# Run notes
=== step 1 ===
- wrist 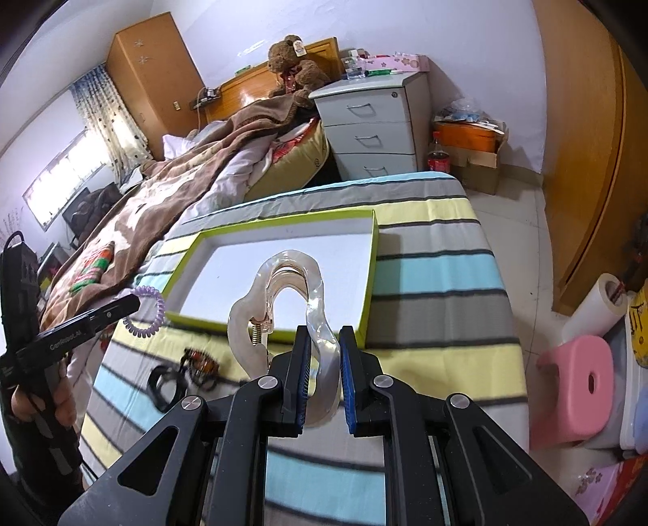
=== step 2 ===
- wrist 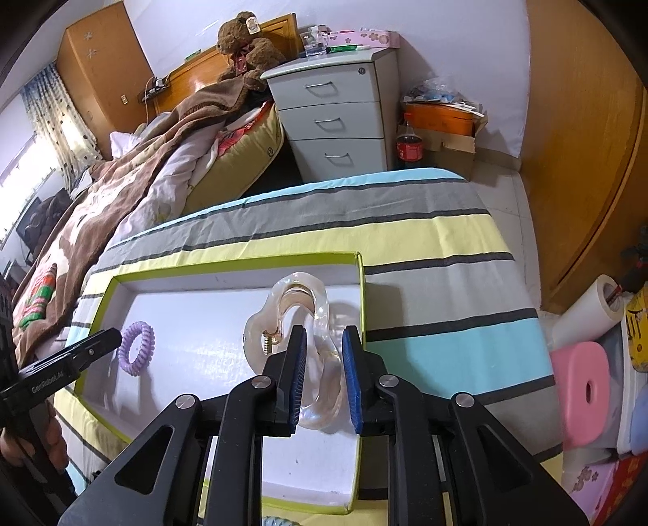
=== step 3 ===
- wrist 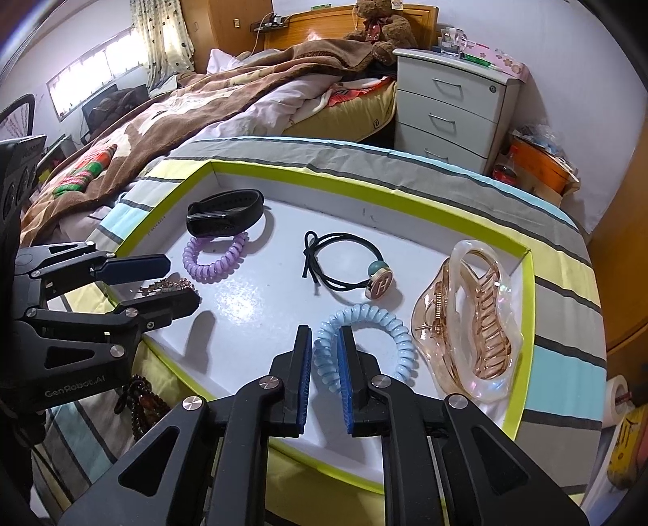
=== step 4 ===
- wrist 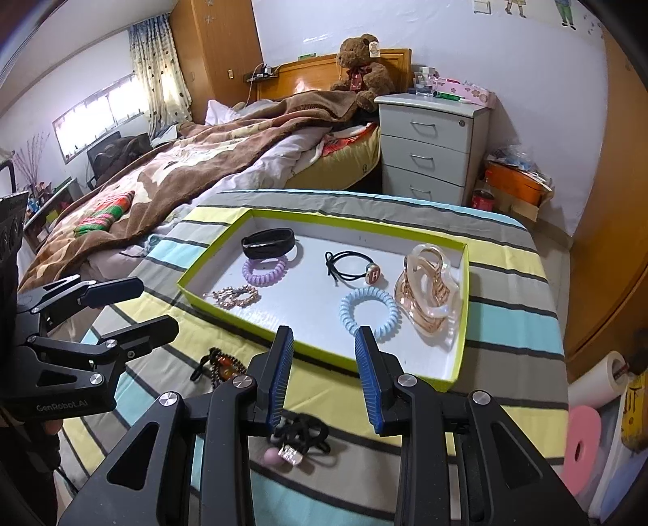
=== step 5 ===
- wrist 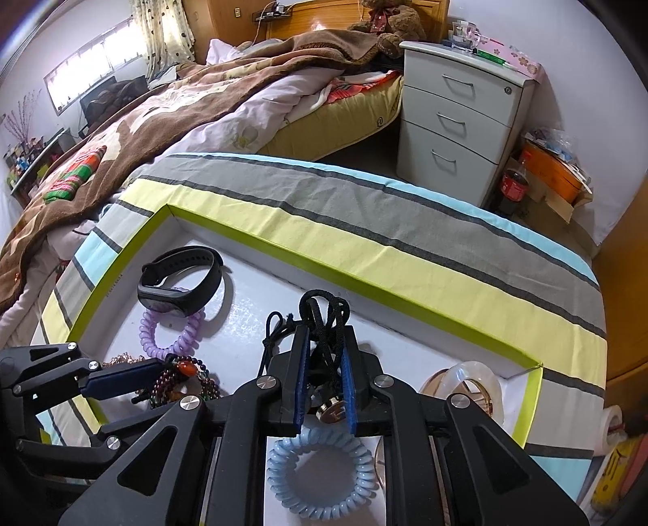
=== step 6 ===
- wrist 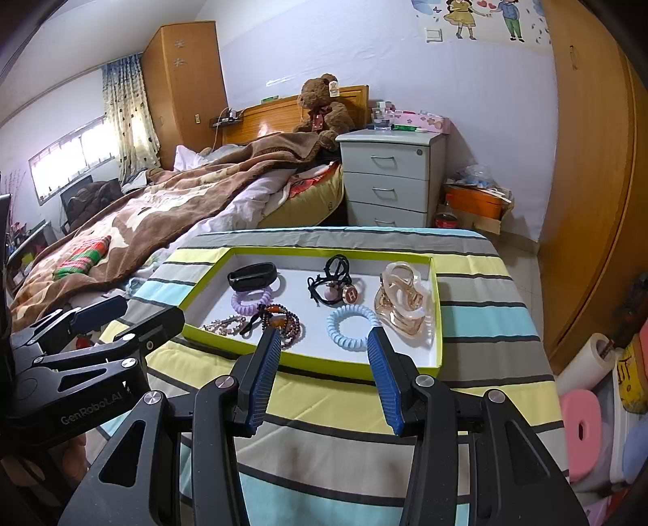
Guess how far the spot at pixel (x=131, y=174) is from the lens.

The camera is 1915 mm from the spot at pixel (x=131, y=174).

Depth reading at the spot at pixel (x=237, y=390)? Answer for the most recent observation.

The spot at pixel (x=237, y=390) sits about 75 mm away.

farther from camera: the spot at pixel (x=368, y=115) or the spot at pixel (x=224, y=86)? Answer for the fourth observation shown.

Looks like the spot at pixel (x=224, y=86).

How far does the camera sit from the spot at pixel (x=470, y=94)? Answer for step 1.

It's about 814 mm away.

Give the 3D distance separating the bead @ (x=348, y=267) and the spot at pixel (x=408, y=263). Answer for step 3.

Somewhere around 40 mm.

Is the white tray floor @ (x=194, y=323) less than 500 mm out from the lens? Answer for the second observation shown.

yes

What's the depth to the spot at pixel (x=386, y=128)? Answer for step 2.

The depth is 753 mm.

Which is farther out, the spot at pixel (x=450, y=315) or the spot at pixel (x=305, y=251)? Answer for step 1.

It would be the spot at pixel (x=305, y=251).

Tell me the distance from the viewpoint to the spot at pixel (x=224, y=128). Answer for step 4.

It's 1214 mm away.

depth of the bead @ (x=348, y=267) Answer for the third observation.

Approximately 160 mm.

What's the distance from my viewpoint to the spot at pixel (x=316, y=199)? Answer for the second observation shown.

Roughly 245 mm.

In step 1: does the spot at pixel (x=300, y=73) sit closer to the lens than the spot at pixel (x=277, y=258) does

no

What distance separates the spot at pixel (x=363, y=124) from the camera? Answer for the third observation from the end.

The spot at pixel (x=363, y=124) sits about 978 mm away.

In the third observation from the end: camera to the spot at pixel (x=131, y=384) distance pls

Looks like 189 mm.

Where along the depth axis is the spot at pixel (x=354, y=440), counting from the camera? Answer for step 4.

Close to 148 mm.

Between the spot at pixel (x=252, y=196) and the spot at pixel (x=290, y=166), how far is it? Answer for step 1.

~213 mm

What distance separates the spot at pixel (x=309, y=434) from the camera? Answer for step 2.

It's roughly 125 mm from the lens.

